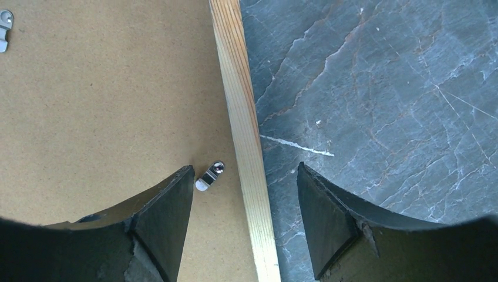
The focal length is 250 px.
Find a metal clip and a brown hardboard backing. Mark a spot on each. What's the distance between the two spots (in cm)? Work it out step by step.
Metal clip: pixel (206, 180), depth ≈ 16.0 cm
Brown hardboard backing: pixel (114, 116), depth ≈ 15.7 cm
Offset in the image plane ≈ 7.0 cm
Depth offset = 16.0 − 15.7 = 0.3 cm
Straight-line distance = √(offset in the image plane² + depth offset²) = √(7.0² + 0.3²) = 7.0 cm
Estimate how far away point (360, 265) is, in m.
0.067
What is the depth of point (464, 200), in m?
0.167
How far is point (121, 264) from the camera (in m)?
0.064
